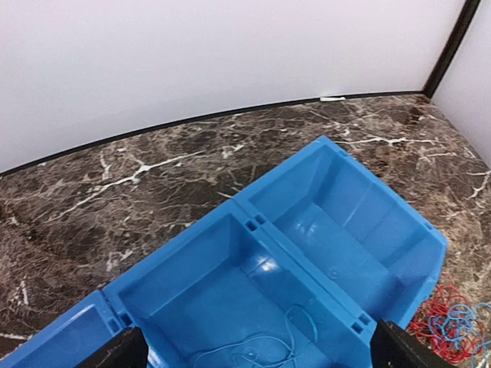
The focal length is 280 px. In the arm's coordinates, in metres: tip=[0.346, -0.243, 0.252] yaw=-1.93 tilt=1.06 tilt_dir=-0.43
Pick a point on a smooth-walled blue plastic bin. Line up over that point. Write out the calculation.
Smooth-walled blue plastic bin: at (221, 286)
Going straight down, the gripper lands at: (235, 365)
Offset right in the picture ≈ -0.018 m
Offset up in the picture ≈ 0.097 m
Picture right, in the arm's axes = (cos(yaw), sin(yaw)) = (cos(-1.93), sin(-1.93)) = (-0.352, -0.936)
Picture up, in the arm's axes = (-sin(yaw), cos(yaw)) = (0.936, -0.352)
Move = offset right · picture right + offset up · picture up = -0.018 · (-0.352, -0.936) + 0.097 · (0.936, -0.352) = (0.097, -0.017) m
Target = tip + move = (0.346, -0.243) + (0.097, -0.017) = (0.443, -0.260) m
Distance to move = √(0.097² + (-0.017)²) = 0.098 m
Lined up before moving (within 0.02 m)? 0.098 ≥ 0.02, so no
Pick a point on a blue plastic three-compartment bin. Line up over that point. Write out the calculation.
Blue plastic three-compartment bin: at (269, 296)
Going straight down, the gripper lands at: (235, 365)
Offset right in the picture ≈ 0.039 m
Offset up in the picture ≈ 0.084 m
Picture right, in the arm's axes = (cos(yaw), sin(yaw)) = (cos(-1.93), sin(-1.93)) = (-0.352, -0.936)
Picture up, in the arm's axes = (-sin(yaw), cos(yaw)) = (0.936, -0.352)
Move = offset right · picture right + offset up · picture up = 0.039 · (-0.352, -0.936) + 0.084 · (0.936, -0.352) = (0.065, -0.066) m
Target = tip + move = (0.346, -0.243) + (0.065, -0.066) = (0.411, -0.309) m
Distance to move = √(0.065² + (-0.066)²) = 0.093 m
Lined up before moving (within 0.02 m)? 0.093 ≥ 0.02, so no
